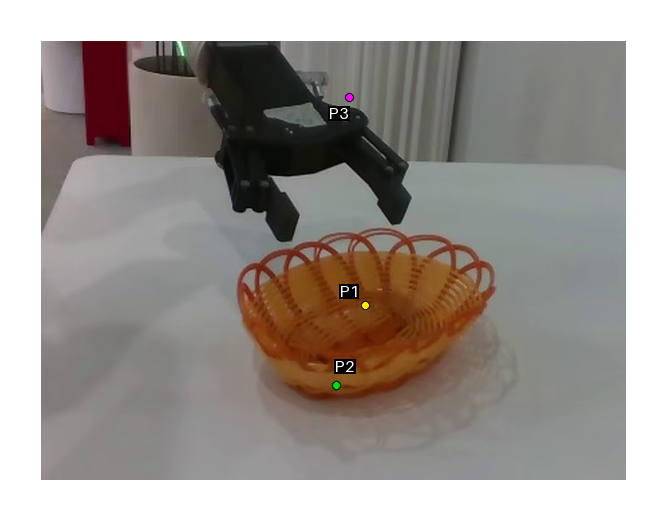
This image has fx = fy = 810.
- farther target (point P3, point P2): point P3
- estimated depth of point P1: 539 mm
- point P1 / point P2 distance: 96 mm
